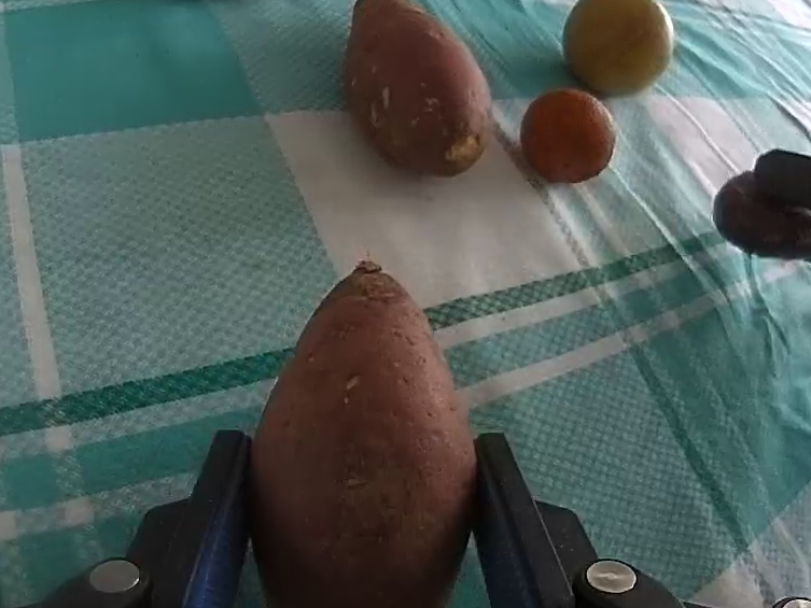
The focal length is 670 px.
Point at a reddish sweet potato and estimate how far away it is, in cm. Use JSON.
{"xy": [416, 88], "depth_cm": 17.3}
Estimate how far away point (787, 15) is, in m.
0.491
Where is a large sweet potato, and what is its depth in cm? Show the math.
Pixel: (362, 452)
Endpoints: (251, 508), (469, 515)
Span in pixels = √((469 - 251)² + (515 - 508)²) = 218 px
Actual span ≈ 3.3 cm
Distance = focal length · actual span / span in pixels = 670 · 3.3 / 218 = 10.1 cm
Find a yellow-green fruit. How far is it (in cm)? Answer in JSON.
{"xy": [619, 40], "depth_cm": 24.2}
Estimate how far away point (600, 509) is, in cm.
15.2
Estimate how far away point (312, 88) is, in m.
0.209
